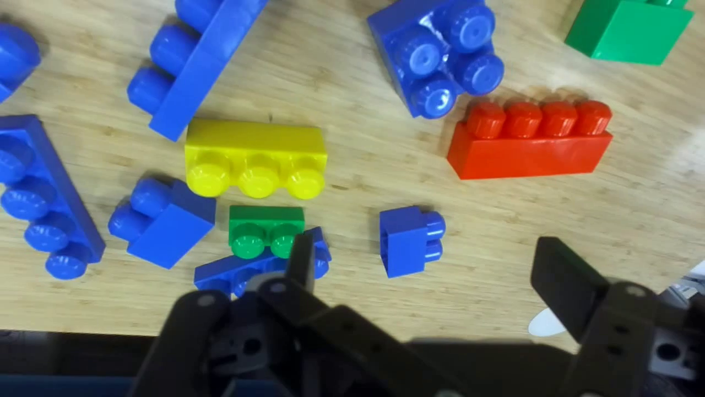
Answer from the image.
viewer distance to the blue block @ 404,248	15.1 in
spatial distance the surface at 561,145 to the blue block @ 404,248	6.3 in
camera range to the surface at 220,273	15.0 in
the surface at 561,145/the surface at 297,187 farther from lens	the surface at 561,145
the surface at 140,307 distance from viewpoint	16.4 in
